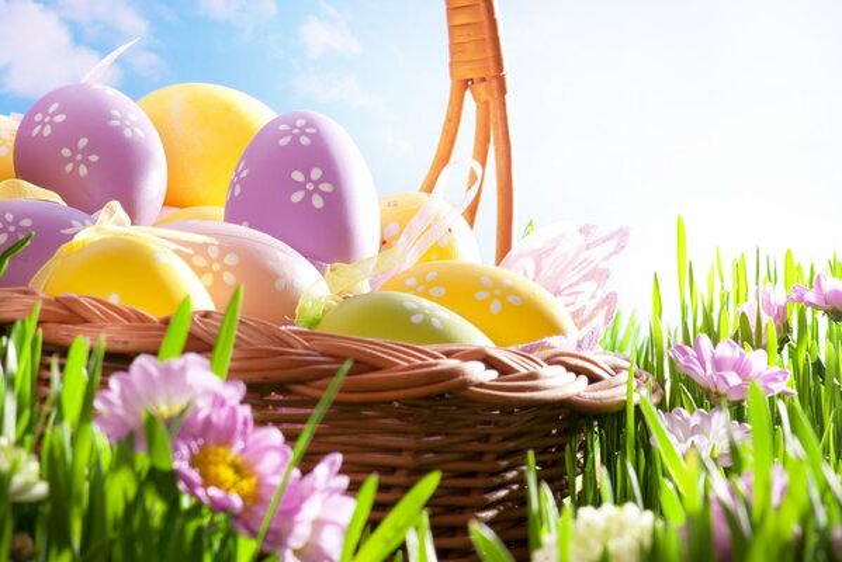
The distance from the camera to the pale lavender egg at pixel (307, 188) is 476 millimetres.
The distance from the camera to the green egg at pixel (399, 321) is 387 millimetres.
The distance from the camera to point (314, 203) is 476 millimetres.
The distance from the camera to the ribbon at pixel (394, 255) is 455 millimetres.
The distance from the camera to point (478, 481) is 365 millimetres.
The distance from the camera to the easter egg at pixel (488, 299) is 440 millimetres.
